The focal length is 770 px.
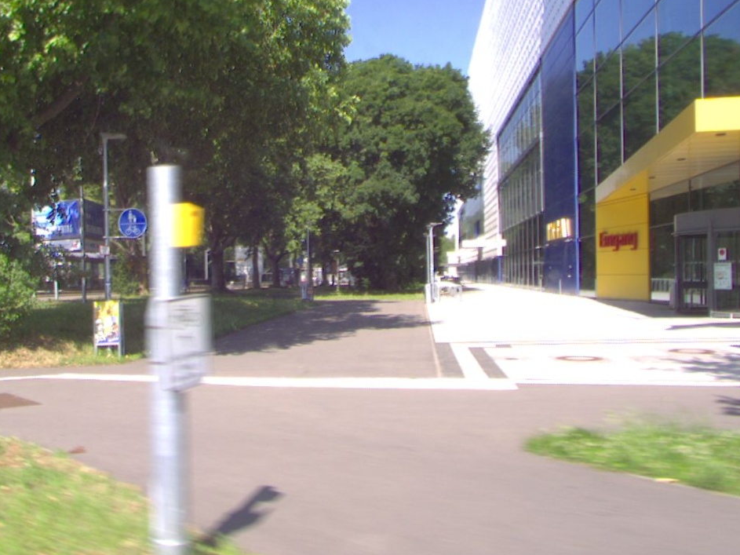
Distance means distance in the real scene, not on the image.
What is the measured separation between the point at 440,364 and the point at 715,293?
12.6 metres

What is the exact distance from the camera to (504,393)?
10.5 meters

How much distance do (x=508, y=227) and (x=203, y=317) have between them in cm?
7345

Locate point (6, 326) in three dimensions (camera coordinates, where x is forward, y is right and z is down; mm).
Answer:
(13985, -6987, 906)

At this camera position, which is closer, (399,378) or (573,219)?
(399,378)

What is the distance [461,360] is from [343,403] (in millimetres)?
5251

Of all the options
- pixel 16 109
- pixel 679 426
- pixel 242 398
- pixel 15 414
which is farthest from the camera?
pixel 16 109

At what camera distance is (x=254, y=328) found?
82.2 feet

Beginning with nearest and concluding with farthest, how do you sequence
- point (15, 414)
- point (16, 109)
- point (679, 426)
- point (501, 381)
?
point (679, 426) → point (15, 414) → point (501, 381) → point (16, 109)

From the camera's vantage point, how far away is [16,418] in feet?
25.1

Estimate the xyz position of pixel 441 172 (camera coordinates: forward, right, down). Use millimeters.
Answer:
(58398, 5035, -7440)

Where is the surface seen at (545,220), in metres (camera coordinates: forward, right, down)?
(53.66, 11.38, -3.62)

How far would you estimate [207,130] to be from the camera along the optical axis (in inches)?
1219

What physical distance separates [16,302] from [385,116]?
143 feet

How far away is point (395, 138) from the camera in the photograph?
178 ft

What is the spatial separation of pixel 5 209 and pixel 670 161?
1881 centimetres

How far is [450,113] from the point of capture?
179 feet

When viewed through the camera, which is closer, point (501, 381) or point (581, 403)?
point (581, 403)

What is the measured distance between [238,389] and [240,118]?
22411 millimetres

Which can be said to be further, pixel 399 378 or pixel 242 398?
pixel 399 378

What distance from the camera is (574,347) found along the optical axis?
646 inches

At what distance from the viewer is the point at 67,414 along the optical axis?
804 cm

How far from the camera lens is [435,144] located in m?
55.0
